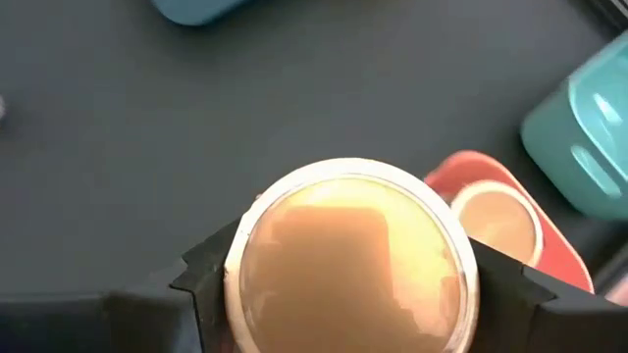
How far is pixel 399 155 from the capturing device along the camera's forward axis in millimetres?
318

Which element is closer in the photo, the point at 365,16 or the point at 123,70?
the point at 123,70

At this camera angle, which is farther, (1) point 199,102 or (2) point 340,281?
(1) point 199,102

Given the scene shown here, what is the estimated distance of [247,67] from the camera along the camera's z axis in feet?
1.084

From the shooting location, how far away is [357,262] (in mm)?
73

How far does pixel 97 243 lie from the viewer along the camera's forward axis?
0.278 m

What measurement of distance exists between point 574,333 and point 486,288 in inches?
0.84

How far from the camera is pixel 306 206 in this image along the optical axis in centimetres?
7.6

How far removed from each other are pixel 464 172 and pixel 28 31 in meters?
0.434

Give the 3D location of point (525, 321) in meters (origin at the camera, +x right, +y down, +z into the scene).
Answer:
(0.041, 0.028, 0.062)

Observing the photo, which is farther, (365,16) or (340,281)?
(365,16)

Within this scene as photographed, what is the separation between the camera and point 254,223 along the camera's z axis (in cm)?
7.6

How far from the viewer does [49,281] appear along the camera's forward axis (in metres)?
0.268

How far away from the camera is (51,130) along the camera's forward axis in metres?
0.300

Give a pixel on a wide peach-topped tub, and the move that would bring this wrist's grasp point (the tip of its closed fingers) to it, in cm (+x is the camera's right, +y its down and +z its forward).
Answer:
(350,264), offset (-0.3, 0.1, -3.6)

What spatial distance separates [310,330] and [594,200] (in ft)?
1.014

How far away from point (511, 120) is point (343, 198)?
0.337 m

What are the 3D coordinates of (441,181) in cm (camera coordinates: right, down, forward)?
(9.8, 0.3, 24.9)
